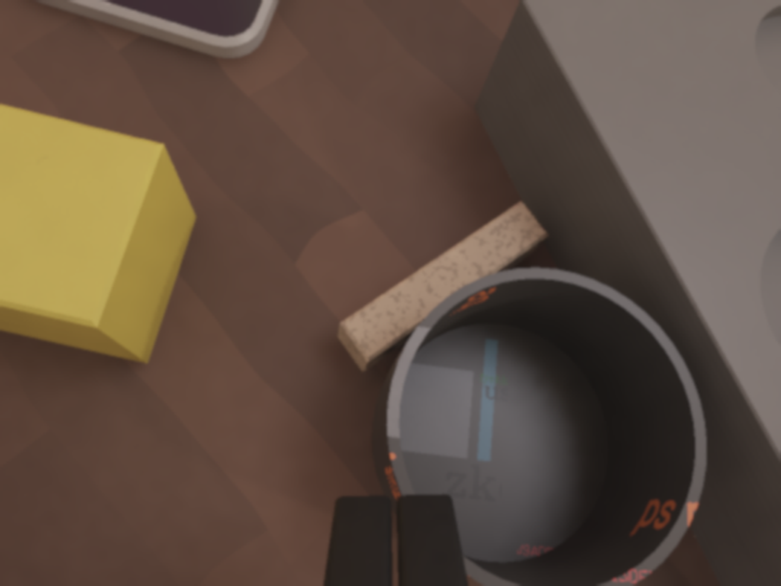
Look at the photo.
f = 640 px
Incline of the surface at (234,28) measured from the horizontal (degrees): 2
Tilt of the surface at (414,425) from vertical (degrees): 90
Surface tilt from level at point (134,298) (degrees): 90
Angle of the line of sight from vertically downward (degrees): 18
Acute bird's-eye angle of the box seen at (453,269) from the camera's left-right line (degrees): 36
